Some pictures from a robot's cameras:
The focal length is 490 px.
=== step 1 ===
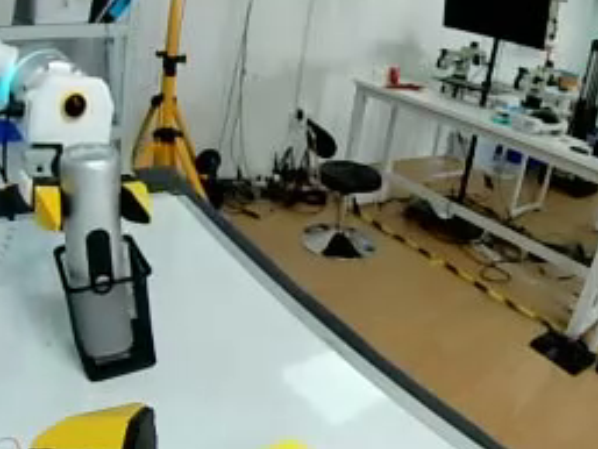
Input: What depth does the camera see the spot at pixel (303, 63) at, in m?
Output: 2.96 m
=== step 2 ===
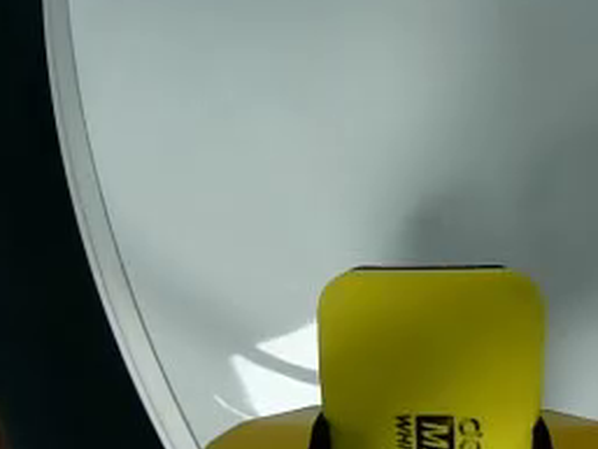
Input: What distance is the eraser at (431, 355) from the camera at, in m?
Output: 0.09 m
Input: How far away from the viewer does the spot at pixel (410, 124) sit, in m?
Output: 0.17 m
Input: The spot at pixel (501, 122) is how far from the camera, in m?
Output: 0.17 m
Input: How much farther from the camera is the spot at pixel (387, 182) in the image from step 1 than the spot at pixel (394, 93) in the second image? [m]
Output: 2.85 m
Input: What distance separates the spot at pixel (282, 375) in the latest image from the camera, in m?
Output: 0.19 m
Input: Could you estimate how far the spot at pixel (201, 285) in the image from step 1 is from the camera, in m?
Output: 0.56 m
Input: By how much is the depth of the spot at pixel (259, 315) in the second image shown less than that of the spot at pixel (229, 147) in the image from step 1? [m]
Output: 2.71 m
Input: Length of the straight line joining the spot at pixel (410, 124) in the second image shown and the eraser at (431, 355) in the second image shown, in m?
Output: 0.10 m
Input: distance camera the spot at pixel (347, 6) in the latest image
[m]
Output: 0.18 m
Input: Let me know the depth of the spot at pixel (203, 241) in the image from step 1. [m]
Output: 0.66 m
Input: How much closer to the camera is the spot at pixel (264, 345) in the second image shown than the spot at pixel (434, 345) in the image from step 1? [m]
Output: 1.55 m
